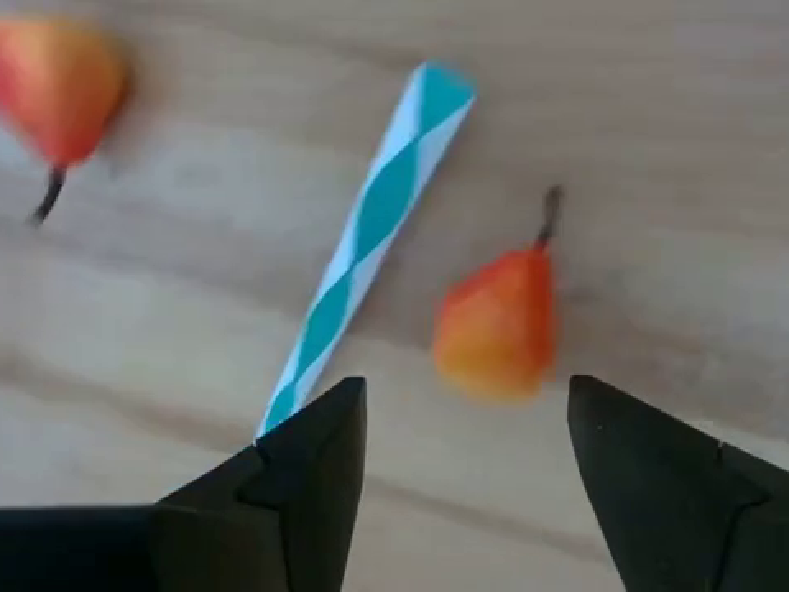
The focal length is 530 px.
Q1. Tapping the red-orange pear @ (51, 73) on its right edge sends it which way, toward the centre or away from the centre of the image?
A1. Away from the centre

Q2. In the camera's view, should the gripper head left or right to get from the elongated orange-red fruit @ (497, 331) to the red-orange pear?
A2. Left

